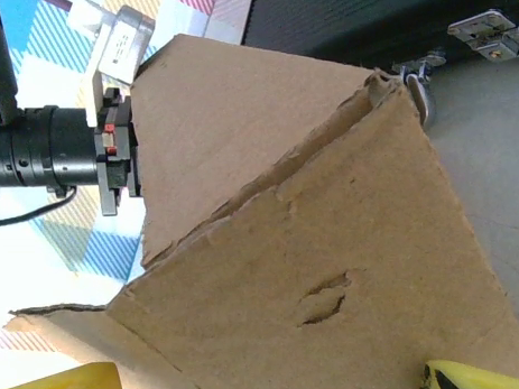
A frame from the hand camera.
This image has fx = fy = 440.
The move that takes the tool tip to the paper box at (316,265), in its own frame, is 0.9 centimetres right, 2.8 centimetres up and 0.3 centimetres forward.
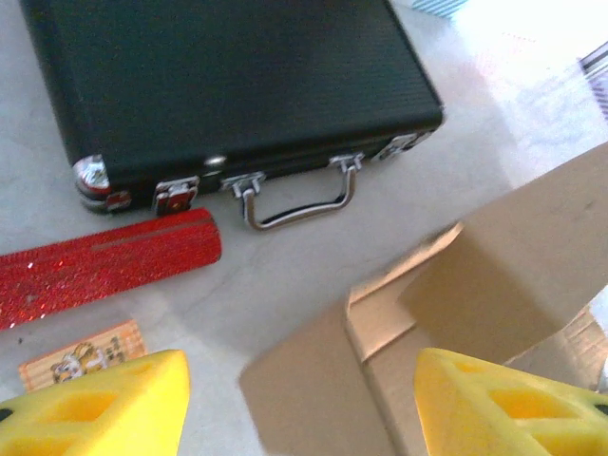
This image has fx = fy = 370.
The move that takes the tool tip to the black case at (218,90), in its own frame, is 5.1 centimetres left, 4.8 centimetres up and 18.6 centimetres forward.
